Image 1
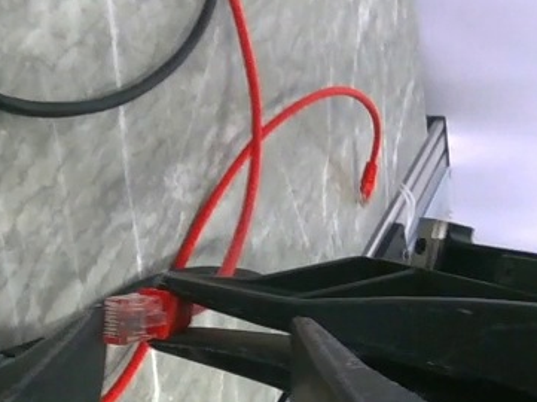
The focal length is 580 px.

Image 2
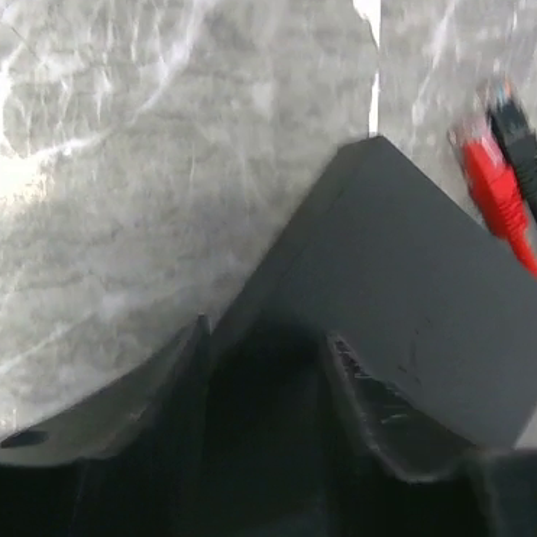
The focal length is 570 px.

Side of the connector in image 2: right.
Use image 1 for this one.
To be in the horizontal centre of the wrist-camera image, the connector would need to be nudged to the right.
